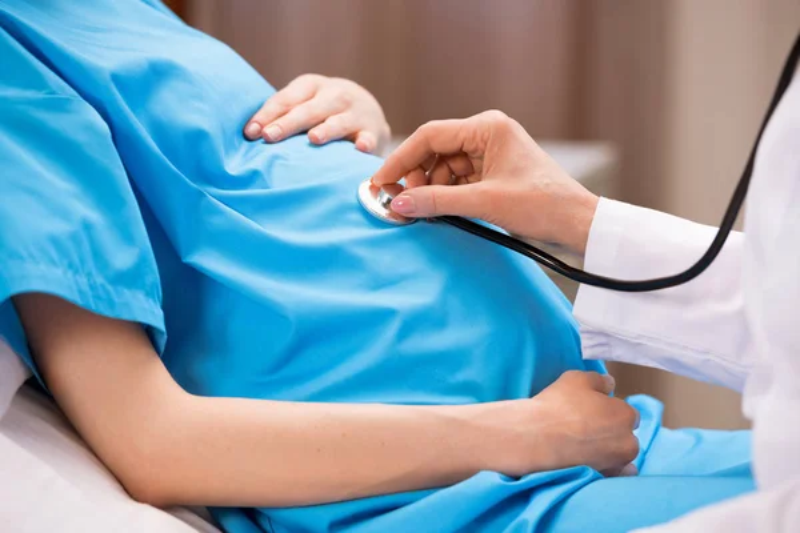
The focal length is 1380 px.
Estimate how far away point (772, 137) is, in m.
0.849
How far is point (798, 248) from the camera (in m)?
0.819
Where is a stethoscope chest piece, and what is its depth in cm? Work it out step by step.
Position in the image: (380, 203)
Endpoints: (359, 185), (407, 224)
Span in pixels = √((407 − 359)² + (224 − 185)²) = 62 px
True span ≈ 5.0 cm
Depth = focal length × true span ÷ span in pixels = 1380 × 5.0 ÷ 62 = 111.3 cm
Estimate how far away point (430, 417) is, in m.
1.002
